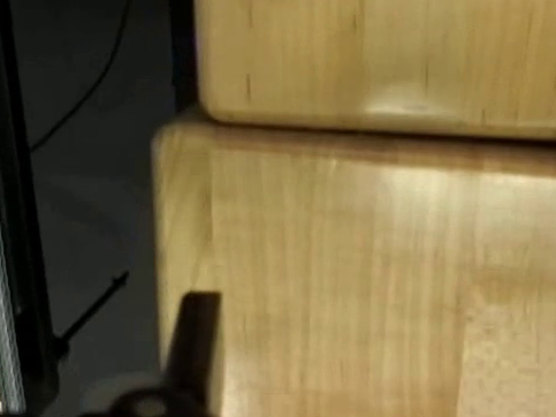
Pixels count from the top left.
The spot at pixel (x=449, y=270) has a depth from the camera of 24 centimeters.
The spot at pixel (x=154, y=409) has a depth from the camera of 11 centimeters.
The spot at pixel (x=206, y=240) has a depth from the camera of 26 centimeters.
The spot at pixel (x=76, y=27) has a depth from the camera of 125 centimeters.
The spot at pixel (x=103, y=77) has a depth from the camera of 127 centimeters.
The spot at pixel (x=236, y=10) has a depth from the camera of 24 centimeters.
